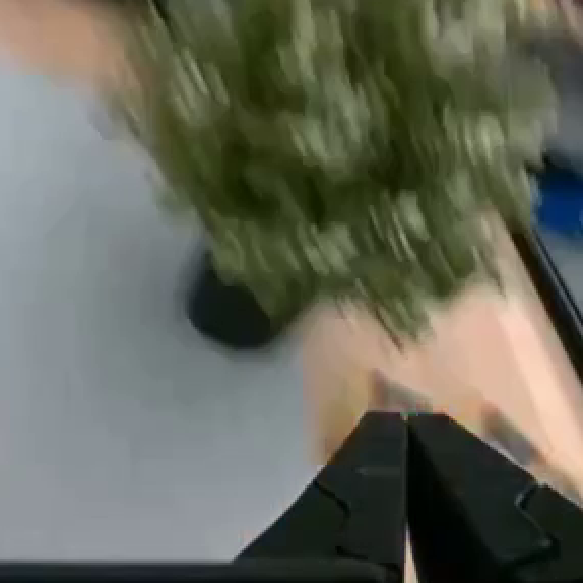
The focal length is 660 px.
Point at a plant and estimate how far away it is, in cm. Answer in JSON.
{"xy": [342, 110], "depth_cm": 21.7}
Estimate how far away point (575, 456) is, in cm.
44.6
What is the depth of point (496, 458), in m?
0.084
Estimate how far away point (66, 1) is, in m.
0.524
